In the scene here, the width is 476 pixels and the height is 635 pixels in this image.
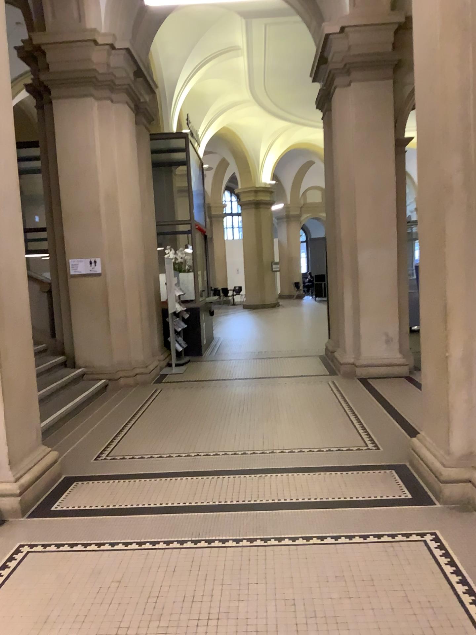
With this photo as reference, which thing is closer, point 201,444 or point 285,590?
point 285,590

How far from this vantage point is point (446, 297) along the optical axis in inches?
133

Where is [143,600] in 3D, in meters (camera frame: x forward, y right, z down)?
(2.51, -0.45, 1.35)

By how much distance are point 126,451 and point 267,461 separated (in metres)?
1.25

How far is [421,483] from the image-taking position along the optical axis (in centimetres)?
363

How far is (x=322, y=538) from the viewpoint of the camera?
9.84 feet

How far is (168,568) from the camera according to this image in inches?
109

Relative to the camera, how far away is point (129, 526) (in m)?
3.27

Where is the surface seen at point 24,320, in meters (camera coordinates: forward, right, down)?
(3.85, -1.56, 0.03)

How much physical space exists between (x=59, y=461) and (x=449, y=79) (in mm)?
3946

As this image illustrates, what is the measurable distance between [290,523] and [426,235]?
6.65ft

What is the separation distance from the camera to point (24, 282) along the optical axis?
3.88 m

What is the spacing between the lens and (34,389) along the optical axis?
3.98m

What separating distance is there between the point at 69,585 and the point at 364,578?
1472mm

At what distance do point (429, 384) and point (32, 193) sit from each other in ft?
10.8

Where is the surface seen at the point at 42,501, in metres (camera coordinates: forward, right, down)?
(3.66, -1.37, 1.29)

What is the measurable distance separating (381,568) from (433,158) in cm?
242

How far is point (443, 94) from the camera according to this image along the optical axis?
10.6 ft

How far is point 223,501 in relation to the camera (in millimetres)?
3555
